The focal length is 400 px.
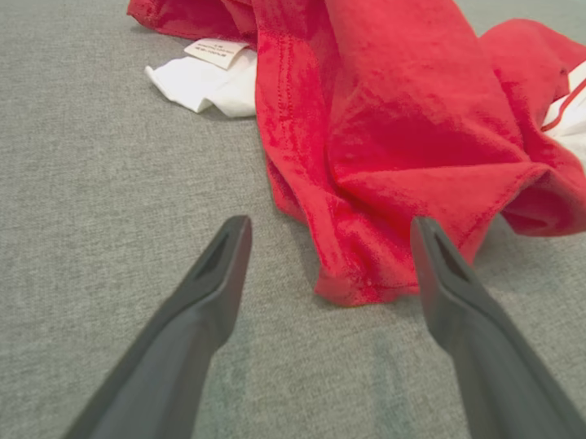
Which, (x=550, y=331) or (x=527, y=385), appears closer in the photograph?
(x=527, y=385)

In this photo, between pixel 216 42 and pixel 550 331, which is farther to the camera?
pixel 216 42

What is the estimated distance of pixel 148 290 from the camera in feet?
0.45

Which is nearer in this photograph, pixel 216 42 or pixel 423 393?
pixel 423 393

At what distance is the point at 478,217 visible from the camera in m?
0.13

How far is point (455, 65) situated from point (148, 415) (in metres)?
0.15

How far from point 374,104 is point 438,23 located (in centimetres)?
4.8

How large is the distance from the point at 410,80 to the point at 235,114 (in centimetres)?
8.9

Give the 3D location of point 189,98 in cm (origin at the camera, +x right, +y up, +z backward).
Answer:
(-5.1, 6.0, -20.0)

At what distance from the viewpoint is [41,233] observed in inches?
5.78

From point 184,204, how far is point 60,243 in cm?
4.5

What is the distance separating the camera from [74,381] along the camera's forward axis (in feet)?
0.39

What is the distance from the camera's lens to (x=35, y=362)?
120mm

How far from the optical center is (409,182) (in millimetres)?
145

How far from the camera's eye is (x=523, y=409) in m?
0.06

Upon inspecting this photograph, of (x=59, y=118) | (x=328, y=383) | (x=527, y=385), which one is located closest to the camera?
(x=527, y=385)

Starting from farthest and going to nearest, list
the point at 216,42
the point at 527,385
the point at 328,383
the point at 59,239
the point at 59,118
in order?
the point at 216,42, the point at 59,118, the point at 59,239, the point at 328,383, the point at 527,385

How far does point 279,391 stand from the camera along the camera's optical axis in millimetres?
123

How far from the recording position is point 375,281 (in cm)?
14.3

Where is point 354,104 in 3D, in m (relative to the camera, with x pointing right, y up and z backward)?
(0.024, 0.045, -0.154)

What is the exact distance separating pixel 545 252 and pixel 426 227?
0.343 feet

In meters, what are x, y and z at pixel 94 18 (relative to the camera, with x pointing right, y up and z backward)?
(-0.131, 0.134, -0.265)

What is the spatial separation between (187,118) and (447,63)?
12.1 centimetres
